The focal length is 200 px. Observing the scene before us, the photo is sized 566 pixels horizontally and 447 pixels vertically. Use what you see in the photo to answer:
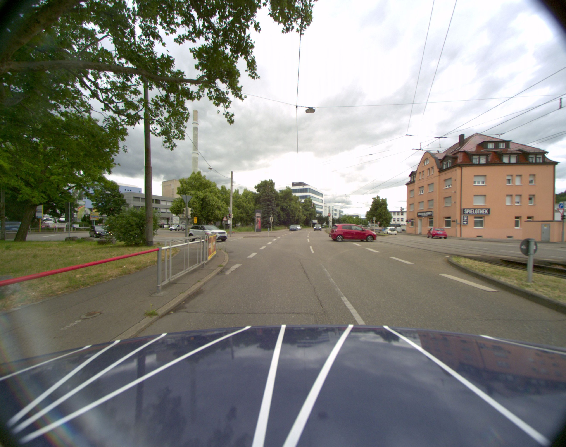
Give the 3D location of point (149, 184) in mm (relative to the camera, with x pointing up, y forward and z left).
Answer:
(2495, 12173, 8218)

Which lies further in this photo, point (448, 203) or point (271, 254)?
point (448, 203)

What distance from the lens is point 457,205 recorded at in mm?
32348

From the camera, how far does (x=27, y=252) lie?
11326 millimetres

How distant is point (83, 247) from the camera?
1403cm

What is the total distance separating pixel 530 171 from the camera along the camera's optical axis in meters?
31.3

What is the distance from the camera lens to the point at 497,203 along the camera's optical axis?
104 ft

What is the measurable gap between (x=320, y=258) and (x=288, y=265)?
2087 mm

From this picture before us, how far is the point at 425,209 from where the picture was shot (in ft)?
132

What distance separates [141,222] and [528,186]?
170ft

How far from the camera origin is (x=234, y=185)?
139 feet

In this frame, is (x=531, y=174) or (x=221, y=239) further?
(x=531, y=174)

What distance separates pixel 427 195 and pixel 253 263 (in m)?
43.9

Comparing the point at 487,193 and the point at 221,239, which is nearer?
the point at 221,239

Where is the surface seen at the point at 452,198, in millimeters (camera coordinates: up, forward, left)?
(4609, 33290, -28247)

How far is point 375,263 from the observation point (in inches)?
328

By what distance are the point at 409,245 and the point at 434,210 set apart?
2811 centimetres

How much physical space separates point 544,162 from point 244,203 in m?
65.6

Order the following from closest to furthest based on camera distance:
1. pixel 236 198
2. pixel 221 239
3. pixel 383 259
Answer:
pixel 383 259 → pixel 221 239 → pixel 236 198

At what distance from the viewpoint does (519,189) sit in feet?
103

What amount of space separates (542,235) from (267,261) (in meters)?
34.6

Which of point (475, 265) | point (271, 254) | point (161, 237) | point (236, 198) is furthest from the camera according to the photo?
point (236, 198)

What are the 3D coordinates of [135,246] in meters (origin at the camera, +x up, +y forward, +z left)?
(-1.43, 13.46, 10.08)
